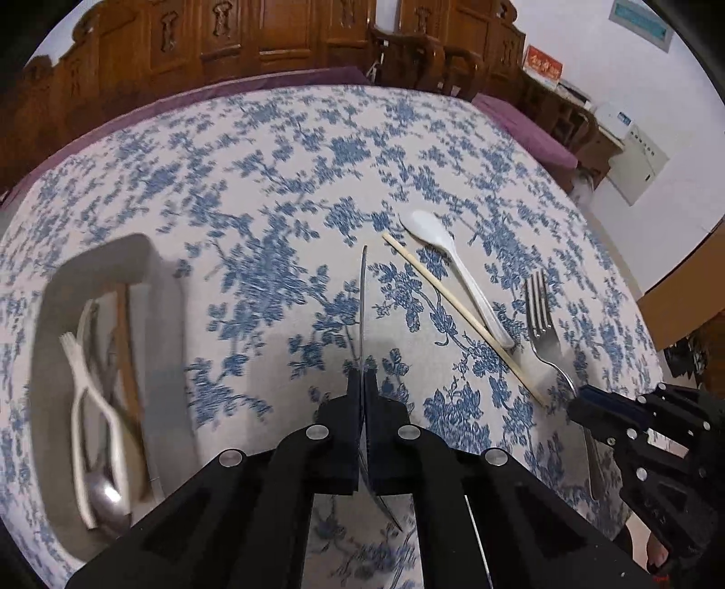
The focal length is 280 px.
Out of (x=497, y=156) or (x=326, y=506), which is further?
(x=497, y=156)

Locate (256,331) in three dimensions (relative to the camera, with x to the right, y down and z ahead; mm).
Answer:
(-70, 16, 176)

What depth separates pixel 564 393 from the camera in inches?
7.28

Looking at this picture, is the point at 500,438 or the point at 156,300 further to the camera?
the point at 500,438

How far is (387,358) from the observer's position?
0.181m

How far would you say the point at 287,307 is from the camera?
187 millimetres

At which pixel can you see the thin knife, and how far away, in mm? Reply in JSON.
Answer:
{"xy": [363, 308], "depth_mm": 195}

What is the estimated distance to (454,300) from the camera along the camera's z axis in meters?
0.205

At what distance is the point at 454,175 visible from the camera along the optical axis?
300 mm

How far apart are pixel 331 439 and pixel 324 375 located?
9.3cm

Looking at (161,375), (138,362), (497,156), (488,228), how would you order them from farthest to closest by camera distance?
(497,156) → (488,228) → (138,362) → (161,375)

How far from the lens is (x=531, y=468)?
0.502 feet

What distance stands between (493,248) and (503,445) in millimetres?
180

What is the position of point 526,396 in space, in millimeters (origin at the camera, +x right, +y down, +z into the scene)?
(126, 68, 180)

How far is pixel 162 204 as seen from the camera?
0.219 meters

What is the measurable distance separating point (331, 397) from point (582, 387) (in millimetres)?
163

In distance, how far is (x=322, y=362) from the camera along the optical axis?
17.3 centimetres

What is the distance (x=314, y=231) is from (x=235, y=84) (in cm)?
91.1
